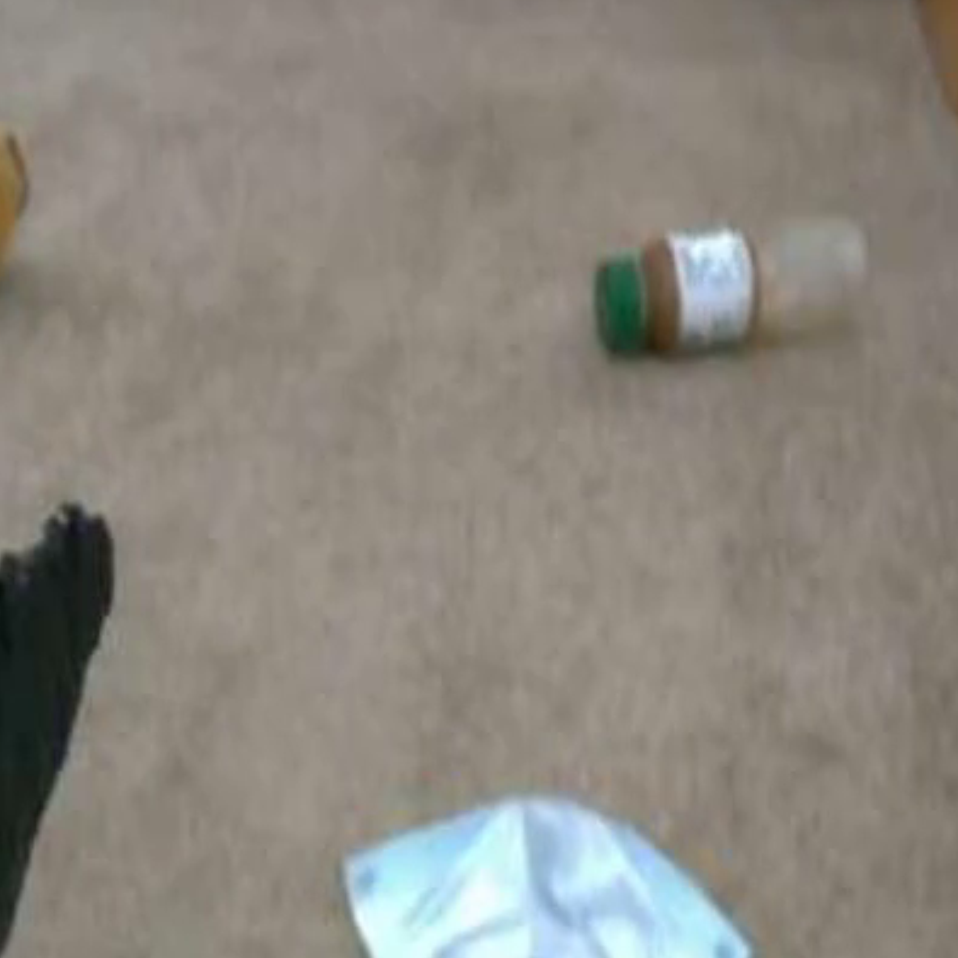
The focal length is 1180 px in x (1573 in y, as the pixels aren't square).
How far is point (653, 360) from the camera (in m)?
0.715
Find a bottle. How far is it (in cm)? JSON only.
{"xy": [697, 287], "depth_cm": 68.7}
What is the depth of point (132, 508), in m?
0.601
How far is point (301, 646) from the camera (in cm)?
53.7
